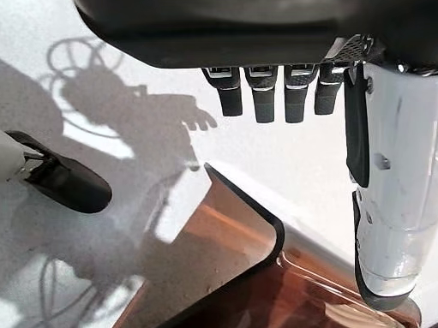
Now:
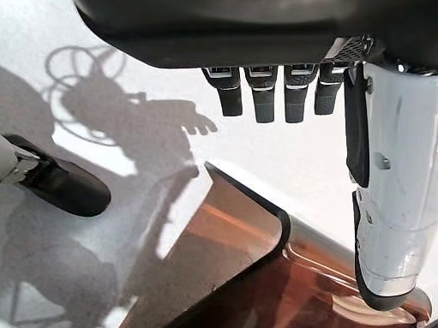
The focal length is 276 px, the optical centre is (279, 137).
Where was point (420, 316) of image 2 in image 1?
[410, 326]
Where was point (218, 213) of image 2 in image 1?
[216, 214]
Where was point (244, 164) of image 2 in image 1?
[244, 166]
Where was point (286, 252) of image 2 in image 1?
[280, 260]
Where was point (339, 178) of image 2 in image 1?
[337, 182]
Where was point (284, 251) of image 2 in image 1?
[278, 259]
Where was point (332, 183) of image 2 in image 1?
[330, 187]
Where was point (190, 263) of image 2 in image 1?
[187, 262]
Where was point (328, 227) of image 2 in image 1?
[325, 230]
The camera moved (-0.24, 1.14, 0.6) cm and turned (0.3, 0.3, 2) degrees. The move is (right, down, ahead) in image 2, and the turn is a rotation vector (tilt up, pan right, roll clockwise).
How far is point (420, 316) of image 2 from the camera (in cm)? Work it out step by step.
In image 1: (410, 326)
Lens distortion: small
Corrected for the turn = (410, 326) rotated by (-0.3, -0.3, -2) degrees = (415, 323)
Disparity in y = 323 - 316 = 7 px, too small to triangulate
Depth ≈ 34.6 cm
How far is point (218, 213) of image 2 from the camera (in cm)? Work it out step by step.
In image 1: (216, 214)
Lens distortion: small
Corrected for the turn = (216, 214) rotated by (-0.3, -0.3, -2) degrees = (217, 218)
Disparity in y = 218 - 213 = 5 px, too small to triangulate
Depth ≈ 57.4 cm
